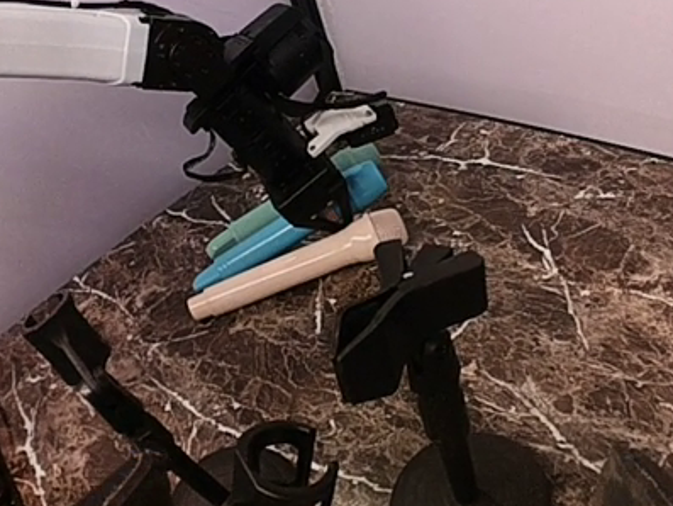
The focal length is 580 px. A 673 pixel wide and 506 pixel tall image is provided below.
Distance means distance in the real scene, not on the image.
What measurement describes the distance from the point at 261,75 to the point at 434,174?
0.901 feet

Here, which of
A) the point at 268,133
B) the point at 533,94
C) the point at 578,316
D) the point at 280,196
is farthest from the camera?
the point at 533,94

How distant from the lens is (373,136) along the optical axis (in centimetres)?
55.2

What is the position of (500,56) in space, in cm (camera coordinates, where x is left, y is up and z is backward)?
(-21.0, 25.0, -69.6)

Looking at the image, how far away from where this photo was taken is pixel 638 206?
53.5 centimetres

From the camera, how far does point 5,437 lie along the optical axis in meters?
0.537

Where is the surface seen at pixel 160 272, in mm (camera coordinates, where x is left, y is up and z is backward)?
(214, -26, -685)

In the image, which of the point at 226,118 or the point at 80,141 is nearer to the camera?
the point at 226,118

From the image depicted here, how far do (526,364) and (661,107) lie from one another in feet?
1.154

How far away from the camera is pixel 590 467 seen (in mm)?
361

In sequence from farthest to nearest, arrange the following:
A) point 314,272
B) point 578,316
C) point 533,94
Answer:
point 533,94 → point 314,272 → point 578,316

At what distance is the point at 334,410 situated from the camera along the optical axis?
0.469 meters

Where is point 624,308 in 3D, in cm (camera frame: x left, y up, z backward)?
(-24.3, -5.1, -45.2)

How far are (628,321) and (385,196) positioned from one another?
12.69 inches

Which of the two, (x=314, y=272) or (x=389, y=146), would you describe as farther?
(x=389, y=146)

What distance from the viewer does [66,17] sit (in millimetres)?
378

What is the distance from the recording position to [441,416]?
0.281m

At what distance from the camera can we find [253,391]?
19.93 inches

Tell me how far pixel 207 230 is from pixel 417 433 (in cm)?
40.6

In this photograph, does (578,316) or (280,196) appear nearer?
(578,316)

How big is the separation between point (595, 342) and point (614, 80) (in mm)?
331

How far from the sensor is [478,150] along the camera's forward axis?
691mm

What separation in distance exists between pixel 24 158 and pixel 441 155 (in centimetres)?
54.2
